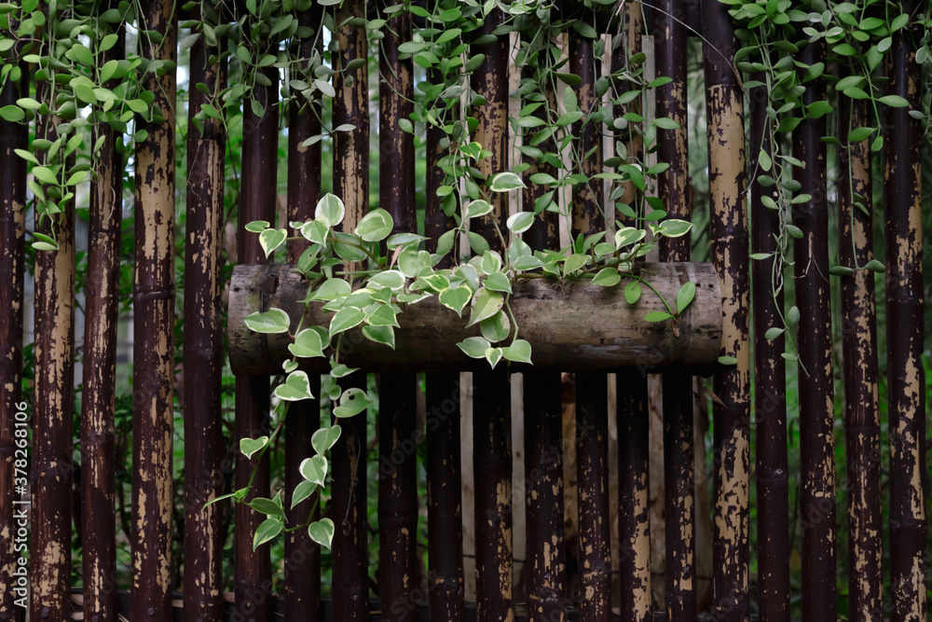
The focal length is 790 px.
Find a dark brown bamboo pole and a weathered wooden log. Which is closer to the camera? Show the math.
Dark brown bamboo pole: pixel (397, 385), depth ≈ 86.2 cm
Weathered wooden log: pixel (534, 308), depth ≈ 74.9 cm
Comparison: 74.9 < 86.2
Closer to the camera: weathered wooden log
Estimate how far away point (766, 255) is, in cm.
83.6
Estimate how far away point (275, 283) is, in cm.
76.4
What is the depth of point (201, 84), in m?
0.854
